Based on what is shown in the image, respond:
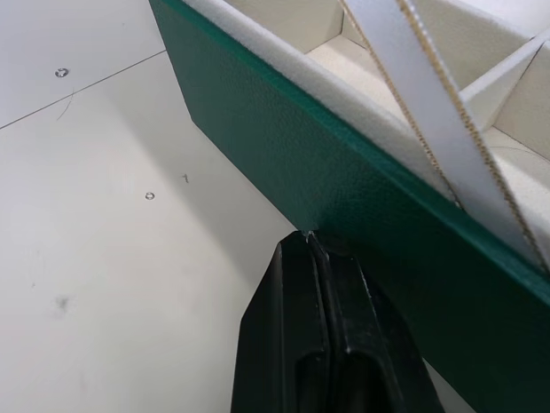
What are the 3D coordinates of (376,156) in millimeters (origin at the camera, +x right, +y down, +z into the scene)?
(18, -9, 61)

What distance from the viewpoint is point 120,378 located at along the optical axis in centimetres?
9.6

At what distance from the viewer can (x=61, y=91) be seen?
16.4cm

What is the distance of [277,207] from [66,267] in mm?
73

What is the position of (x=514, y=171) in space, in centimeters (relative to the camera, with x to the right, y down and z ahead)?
(8.6, -1.2, 12.4)

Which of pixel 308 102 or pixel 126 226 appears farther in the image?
pixel 126 226

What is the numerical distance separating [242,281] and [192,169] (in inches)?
1.96

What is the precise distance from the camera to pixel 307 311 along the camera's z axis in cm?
6.0

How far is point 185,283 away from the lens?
4.33 inches

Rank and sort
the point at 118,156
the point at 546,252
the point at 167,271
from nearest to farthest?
the point at 546,252 < the point at 167,271 < the point at 118,156

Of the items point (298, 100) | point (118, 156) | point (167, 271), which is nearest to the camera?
point (298, 100)

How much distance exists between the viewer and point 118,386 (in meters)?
0.10

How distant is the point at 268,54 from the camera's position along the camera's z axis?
7.5 cm

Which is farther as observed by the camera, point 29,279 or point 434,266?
point 29,279

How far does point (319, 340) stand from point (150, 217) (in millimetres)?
87

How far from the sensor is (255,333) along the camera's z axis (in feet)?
0.20

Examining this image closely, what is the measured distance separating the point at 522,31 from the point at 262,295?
0.12 meters

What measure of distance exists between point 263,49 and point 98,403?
9.9cm

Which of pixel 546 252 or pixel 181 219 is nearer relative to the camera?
pixel 546 252

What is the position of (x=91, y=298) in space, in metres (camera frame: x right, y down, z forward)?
(-0.057, 0.029, 0.109)

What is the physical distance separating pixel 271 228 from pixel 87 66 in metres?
0.13

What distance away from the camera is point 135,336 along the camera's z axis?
0.10 meters

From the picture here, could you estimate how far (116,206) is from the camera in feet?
0.42
